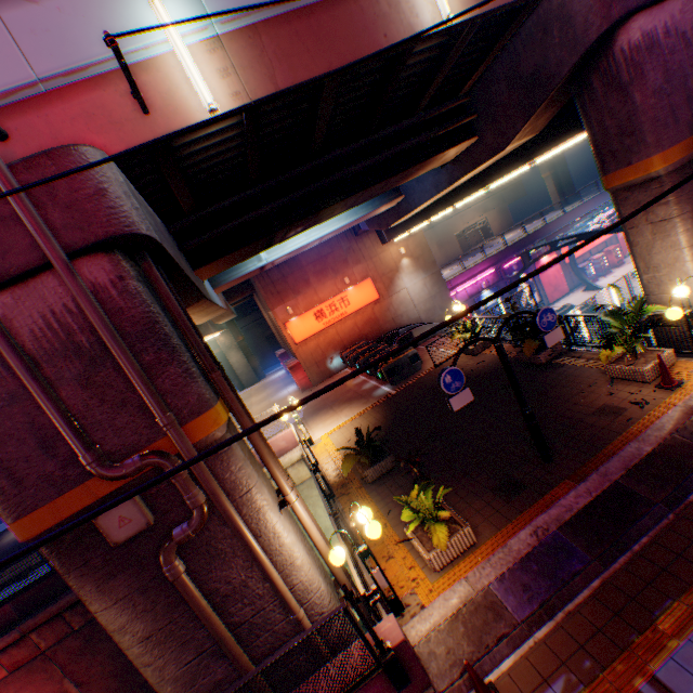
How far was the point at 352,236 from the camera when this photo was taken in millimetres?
23578

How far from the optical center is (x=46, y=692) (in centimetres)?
1323

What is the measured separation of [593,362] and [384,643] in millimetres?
9693

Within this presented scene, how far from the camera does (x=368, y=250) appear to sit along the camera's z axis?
2395 centimetres

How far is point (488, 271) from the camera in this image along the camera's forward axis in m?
31.4

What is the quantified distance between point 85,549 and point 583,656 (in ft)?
23.7

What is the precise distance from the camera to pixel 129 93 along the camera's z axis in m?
5.53

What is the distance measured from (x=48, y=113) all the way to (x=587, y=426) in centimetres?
1202

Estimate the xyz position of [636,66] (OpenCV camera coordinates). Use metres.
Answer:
(6.22, -6.01, 7.44)

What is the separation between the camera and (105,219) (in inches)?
192

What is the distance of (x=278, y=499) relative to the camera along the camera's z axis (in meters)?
6.82

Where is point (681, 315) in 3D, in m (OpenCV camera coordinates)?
(8.15, -0.75, 8.42)

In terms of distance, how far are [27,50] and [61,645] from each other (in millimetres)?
18829

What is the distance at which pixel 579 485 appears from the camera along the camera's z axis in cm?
684

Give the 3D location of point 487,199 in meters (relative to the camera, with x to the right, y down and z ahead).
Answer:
(22.28, -23.13, 54.62)

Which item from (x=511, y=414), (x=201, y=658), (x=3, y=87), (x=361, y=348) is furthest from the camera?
(x=361, y=348)

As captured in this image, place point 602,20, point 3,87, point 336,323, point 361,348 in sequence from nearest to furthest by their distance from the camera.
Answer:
1. point 3,87
2. point 602,20
3. point 361,348
4. point 336,323

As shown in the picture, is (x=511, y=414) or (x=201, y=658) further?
(x=511, y=414)

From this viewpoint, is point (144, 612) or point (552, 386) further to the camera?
point (552, 386)

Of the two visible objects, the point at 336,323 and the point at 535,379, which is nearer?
the point at 535,379

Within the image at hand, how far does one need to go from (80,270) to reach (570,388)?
11.6 metres

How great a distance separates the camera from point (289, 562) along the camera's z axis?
19.9 feet

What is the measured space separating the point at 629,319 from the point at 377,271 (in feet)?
55.2
